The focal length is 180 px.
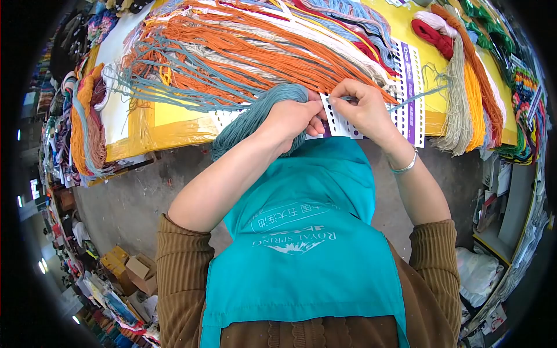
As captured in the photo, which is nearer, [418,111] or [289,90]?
[289,90]

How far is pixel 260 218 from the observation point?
29.3cm

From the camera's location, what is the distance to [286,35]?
10.18 inches

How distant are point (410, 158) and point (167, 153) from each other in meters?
1.367

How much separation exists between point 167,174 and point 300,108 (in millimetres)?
1272

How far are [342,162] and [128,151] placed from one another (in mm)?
608

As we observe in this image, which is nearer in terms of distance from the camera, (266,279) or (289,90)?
(266,279)

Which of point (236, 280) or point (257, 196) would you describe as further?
point (257, 196)

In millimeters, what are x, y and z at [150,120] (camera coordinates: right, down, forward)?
(-354, -126, 345)

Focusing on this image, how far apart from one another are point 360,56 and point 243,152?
0.277m

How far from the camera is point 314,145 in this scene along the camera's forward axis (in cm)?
46.1

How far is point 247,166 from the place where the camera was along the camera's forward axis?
0.233 m

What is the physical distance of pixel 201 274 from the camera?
0.201 meters

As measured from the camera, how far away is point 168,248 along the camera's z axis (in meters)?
0.201

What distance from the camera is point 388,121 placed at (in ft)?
0.767

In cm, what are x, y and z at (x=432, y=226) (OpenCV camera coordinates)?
(25.9, 10.2, 23.3)

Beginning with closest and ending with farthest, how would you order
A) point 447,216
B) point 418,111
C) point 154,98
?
point 447,216 < point 418,111 < point 154,98

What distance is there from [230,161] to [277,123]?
81 mm

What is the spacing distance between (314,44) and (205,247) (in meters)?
0.398

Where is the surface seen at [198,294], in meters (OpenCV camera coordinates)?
(-0.117, 0.161, 0.167)

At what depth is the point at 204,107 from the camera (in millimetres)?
327

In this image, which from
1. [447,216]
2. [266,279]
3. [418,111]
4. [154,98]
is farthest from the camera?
[154,98]

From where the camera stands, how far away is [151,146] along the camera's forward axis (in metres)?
0.356
